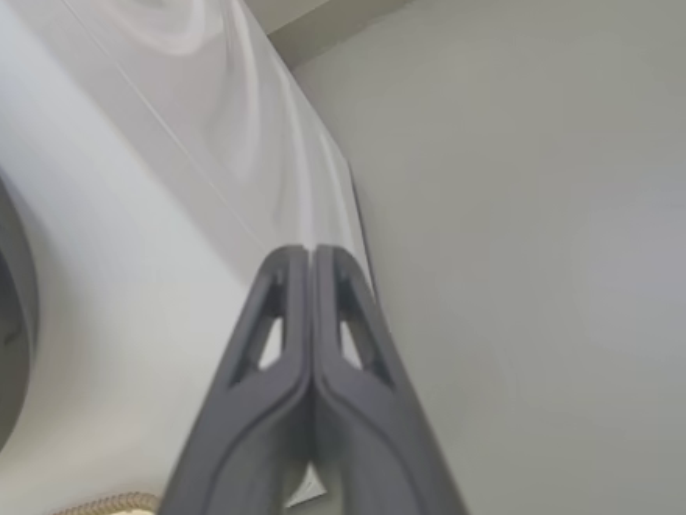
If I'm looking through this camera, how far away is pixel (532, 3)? 103.5 centimetres
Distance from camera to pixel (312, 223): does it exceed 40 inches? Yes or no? no
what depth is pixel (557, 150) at 81.0 centimetres
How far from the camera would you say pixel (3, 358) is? 44.8 centimetres
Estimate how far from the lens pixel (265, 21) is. 122.5 centimetres
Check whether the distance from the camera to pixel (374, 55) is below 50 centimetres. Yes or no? no
